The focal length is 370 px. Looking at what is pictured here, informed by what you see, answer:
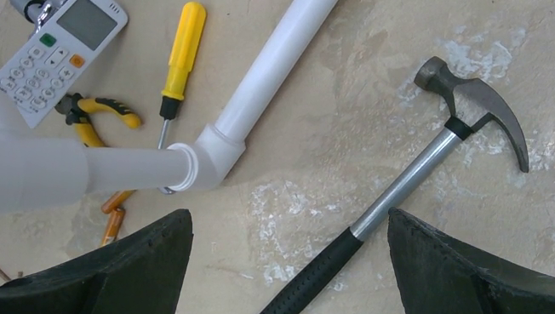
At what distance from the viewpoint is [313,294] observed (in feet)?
0.81

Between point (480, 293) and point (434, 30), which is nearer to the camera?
point (480, 293)

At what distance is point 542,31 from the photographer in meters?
0.20

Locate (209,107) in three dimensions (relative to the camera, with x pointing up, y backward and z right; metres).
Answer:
(0.041, -0.309, -0.056)

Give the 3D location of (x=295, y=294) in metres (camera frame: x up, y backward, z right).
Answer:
(-0.093, -0.250, 0.013)

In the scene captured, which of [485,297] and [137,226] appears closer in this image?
[485,297]

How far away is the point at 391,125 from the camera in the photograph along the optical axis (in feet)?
0.78

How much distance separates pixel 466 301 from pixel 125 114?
1.048ft

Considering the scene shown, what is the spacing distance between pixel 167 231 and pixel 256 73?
161mm

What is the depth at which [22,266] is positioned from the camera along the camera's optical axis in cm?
42.6

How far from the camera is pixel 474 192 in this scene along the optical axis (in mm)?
214

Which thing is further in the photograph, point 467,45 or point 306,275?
point 306,275

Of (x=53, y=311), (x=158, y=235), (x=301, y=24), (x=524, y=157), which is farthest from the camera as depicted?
(x=301, y=24)

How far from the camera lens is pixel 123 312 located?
90 mm

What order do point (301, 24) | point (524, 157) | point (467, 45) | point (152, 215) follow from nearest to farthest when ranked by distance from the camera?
point (524, 157), point (467, 45), point (301, 24), point (152, 215)

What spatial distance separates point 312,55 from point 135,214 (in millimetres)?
215

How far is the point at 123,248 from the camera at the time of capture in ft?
0.32

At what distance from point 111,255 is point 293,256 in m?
0.19

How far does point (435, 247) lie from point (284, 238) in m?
0.18

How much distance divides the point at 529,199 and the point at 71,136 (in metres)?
0.41

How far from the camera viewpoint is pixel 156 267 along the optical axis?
0.11 m

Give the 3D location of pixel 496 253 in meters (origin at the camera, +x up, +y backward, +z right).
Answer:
(-0.056, -0.208, 0.127)

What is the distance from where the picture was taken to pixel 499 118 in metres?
0.19
